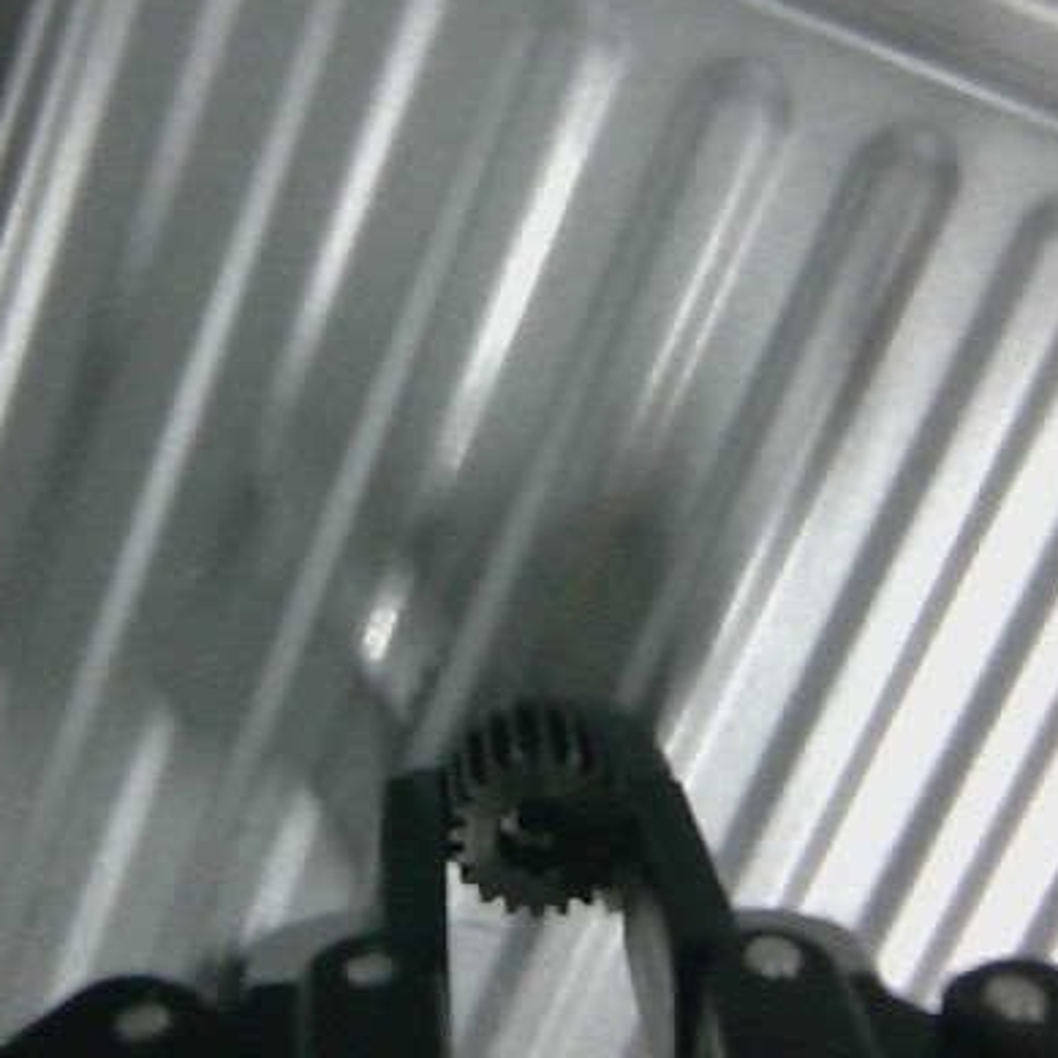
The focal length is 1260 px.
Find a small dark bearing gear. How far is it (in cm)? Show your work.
Location: (534, 800)
Edges: (529, 702), (544, 908)
Size in pixels = sqrt((544 - 529)**2 + (908 - 702)**2) = 207 px
True size ~ 2.3 cm
Distance = focal length * true size / size in pixels = 1260 * 2.3 / 207 = 14.0 cm
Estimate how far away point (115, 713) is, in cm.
15.0
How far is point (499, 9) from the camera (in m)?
0.135
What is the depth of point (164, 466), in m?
0.144
